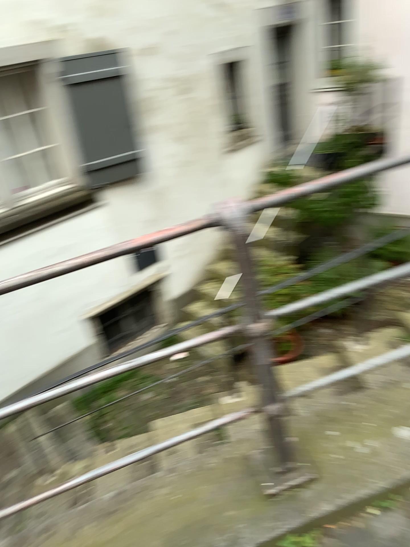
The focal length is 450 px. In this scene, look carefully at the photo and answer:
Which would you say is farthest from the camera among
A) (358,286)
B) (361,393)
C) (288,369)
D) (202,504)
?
(288,369)

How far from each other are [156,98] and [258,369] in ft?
13.7

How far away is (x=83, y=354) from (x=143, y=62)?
3142mm

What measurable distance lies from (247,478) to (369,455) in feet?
1.35

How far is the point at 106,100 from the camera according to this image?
435 cm

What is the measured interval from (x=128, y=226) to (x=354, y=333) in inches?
101

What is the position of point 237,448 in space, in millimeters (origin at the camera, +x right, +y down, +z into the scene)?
(112, 636, 1629)

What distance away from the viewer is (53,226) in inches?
170

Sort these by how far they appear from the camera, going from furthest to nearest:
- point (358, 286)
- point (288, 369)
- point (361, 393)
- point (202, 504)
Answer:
point (288, 369) → point (361, 393) → point (202, 504) → point (358, 286)

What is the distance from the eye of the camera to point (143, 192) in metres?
4.93

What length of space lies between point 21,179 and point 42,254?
779 mm

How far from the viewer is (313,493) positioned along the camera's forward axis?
1.43 m

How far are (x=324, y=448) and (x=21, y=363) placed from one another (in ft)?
12.1

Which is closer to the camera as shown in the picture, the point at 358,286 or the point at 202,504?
the point at 358,286

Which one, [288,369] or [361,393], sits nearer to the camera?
[361,393]

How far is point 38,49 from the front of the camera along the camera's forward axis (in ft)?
12.6

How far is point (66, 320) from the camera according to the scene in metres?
4.77

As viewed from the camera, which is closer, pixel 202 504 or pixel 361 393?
pixel 202 504

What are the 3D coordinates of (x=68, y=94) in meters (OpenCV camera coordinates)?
(-1.25, -1.62, 4.13)

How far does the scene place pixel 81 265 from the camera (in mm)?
924

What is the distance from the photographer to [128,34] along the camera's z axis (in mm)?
4418

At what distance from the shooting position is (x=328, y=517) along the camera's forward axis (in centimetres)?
139

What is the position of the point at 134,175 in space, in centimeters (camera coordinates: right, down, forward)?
(-75, -102, 478)
